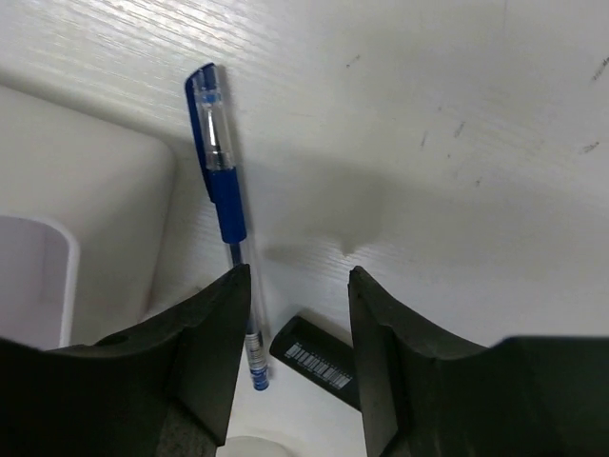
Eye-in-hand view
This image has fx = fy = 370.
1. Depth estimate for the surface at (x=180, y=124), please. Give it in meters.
0.137 metres
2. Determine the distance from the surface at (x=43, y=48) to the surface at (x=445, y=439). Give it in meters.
0.162 metres
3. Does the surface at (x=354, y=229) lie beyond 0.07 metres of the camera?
Yes
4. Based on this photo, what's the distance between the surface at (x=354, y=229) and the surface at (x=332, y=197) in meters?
0.017 metres
